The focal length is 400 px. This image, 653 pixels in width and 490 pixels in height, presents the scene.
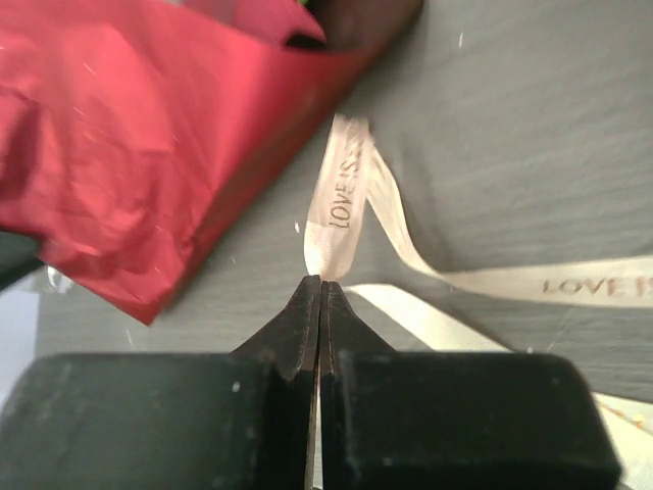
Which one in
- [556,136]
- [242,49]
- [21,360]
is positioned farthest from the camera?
[21,360]

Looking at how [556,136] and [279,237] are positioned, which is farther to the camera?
[279,237]

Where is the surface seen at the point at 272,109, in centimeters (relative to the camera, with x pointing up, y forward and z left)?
(8.7, 25.8, 3.6)

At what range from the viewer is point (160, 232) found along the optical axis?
0.340 metres

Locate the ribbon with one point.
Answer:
(342, 195)

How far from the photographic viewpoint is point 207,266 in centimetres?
37.3

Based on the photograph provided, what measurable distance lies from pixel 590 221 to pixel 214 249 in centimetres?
29.1

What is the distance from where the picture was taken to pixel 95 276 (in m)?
0.366

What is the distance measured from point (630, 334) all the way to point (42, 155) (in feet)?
1.309

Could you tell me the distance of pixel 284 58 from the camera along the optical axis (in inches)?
9.30

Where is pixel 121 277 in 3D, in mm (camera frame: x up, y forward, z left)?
(-31, 372, 193)

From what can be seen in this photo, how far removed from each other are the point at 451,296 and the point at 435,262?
0.073ft

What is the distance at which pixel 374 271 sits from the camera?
0.266 metres

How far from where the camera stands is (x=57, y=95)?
0.954 feet

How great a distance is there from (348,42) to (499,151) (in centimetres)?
14.5

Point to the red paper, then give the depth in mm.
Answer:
(134, 153), 303 mm

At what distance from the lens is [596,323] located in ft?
0.616

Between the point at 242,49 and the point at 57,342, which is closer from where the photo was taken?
the point at 242,49

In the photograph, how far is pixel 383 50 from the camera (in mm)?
278
